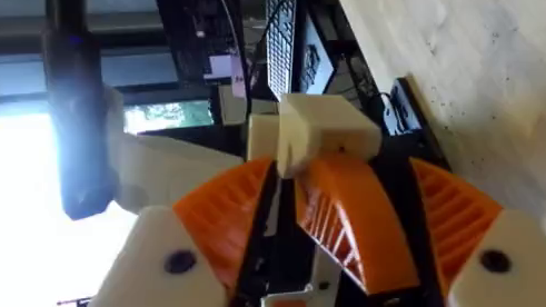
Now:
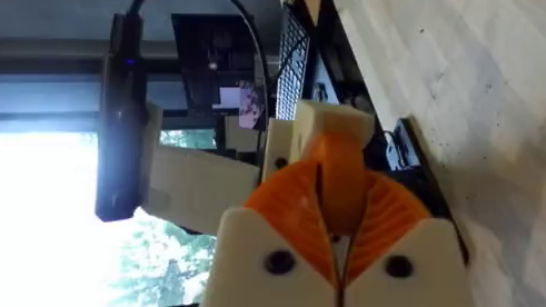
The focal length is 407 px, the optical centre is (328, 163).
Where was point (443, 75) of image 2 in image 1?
[442, 26]
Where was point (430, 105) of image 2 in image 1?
[430, 61]
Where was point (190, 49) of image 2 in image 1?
[175, 18]
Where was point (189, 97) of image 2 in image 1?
[179, 68]
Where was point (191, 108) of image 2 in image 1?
[182, 80]
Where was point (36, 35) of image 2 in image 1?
[14, 12]
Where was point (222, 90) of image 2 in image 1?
[212, 59]
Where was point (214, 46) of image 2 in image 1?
[199, 12]
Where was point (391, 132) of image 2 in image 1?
[388, 94]
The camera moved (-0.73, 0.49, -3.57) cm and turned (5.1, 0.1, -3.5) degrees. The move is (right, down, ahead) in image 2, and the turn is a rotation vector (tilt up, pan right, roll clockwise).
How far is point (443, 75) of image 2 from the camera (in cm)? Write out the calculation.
In image 1: (442, 26)
Lens distortion: small
With the camera's turn undone = (442, 26) rotated by (-5.1, -0.1, 3.5) degrees = (445, 72)
Shift in y = 72 - 75 = -3 px, too small to triangulate
Depth by eye ≈ 42.5 cm
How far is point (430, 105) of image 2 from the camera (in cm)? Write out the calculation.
In image 1: (430, 61)
Lens distortion: small
With the camera's turn undone = (430, 61) rotated by (-5.1, -0.1, 3.5) degrees = (432, 105)
Shift in x = 432 - 430 = 2 px, too small to triangulate
Depth by eye ≈ 45.1 cm
